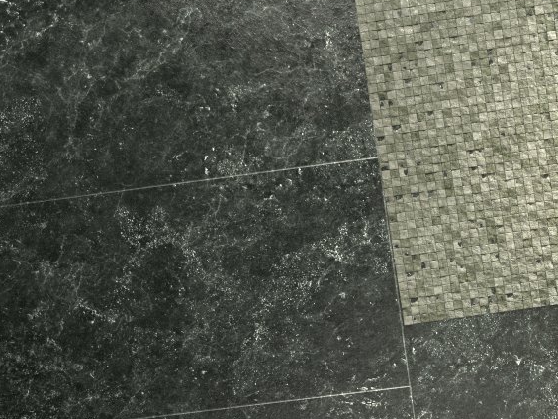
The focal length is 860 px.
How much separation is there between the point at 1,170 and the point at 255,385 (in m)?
0.79

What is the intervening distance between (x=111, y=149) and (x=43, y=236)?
0.27 meters

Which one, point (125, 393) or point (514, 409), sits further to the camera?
point (125, 393)

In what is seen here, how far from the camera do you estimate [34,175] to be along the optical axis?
223 centimetres

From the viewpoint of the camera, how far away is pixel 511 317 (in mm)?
1990

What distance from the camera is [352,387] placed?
2.10m

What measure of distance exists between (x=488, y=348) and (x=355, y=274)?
0.36 metres

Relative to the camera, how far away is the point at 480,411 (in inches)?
80.2

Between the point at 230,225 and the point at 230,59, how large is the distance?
15.4 inches

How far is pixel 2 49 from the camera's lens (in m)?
2.21

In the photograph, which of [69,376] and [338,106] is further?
[69,376]

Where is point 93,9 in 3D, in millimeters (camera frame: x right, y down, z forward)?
(-426, -472, 2144)

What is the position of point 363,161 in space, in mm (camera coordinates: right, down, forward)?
(196, -110, 2031)

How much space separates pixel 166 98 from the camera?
2.13 meters

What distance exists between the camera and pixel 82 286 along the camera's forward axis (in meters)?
2.23

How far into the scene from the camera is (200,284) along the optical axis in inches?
85.2

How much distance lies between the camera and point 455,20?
194 cm

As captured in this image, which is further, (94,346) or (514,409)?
(94,346)

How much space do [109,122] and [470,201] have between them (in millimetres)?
874

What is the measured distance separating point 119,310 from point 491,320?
0.89 metres

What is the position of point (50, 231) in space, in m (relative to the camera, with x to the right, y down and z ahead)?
(-0.53, 0.05, 2.24)
